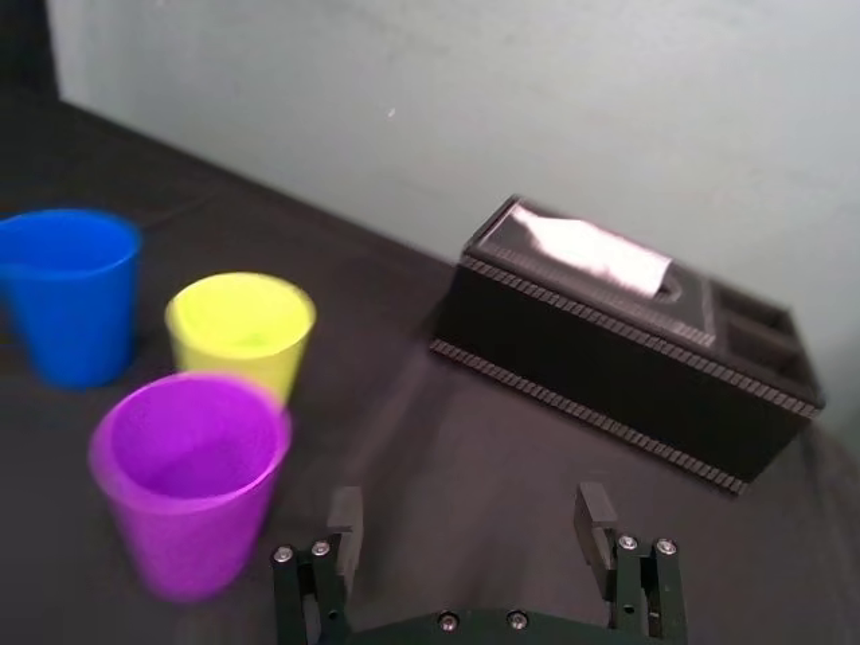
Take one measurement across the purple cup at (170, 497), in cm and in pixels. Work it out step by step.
Actual span ≈ 8.8 cm
Endpoints: (143, 578), (213, 374)
Apparent span = sqrt((213 - 143)^2 + (578 - 374)^2) = 216 px
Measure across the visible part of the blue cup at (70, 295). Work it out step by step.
Actual span ≈ 9.7 cm
Endpoints: (70, 210), (70, 387)
Apparent span = 387 - 210 = 177 px
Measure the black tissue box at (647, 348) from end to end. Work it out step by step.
Actual span ≈ 23.7 cm
Endpoints: (459, 259), (806, 424)
Apparent span = sqrt((806 - 459)^2 + (424 - 259)^2) = 384 px
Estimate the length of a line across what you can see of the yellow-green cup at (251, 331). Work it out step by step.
Actual span ≈ 6.6 cm
Endpoints: (167, 303), (304, 349)
Apparent span = sqrt((304 - 167)^2 + (349 - 303)^2) = 145 px
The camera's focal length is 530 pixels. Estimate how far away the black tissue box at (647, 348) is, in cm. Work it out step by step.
Depth = focal length * actual span / apparent span = 530 * 23.7 / 384 = 32.7 cm
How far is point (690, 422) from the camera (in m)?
0.35
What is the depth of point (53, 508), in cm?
24.0
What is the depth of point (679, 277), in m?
0.40
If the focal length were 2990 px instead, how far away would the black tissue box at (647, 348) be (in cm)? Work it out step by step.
Depth = focal length * actual span / apparent span = 2990 * 23.7 / 384 = 184.5 cm
